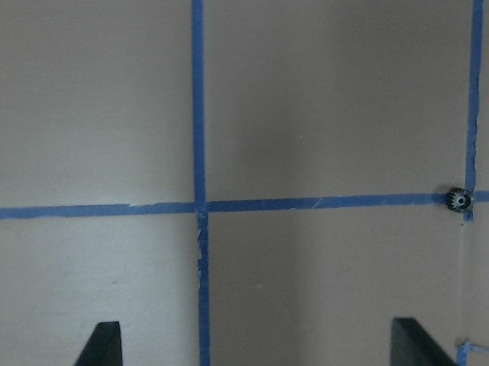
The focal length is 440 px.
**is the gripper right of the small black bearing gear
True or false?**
false

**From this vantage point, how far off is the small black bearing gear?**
394 millimeters

